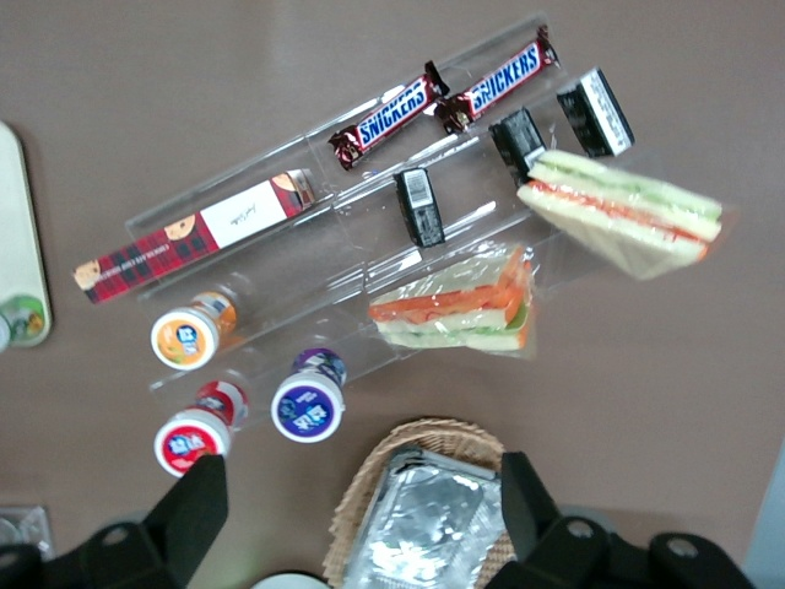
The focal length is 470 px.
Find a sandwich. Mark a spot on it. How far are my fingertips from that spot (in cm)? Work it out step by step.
Where the fingertips would meet: at (368, 457), depth ~ 15.5 cm
Sandwich: at (650, 226), depth ~ 34.3 cm
Ahead = object depth - fingertip depth = 34.3 - 15.5 = 18.8 cm
Right of the fingertips ~ 19.4 cm
Down from the fingertips ~ -10.3 cm
Total distance = sqrt(ahead**2 + right**2 + down**2) = sqrt(18.8**2 + 19.4**2 + (-10.3)**2) = 28.9 cm
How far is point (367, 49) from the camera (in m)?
0.524
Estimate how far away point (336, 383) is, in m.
0.398
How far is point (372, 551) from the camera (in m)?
0.597
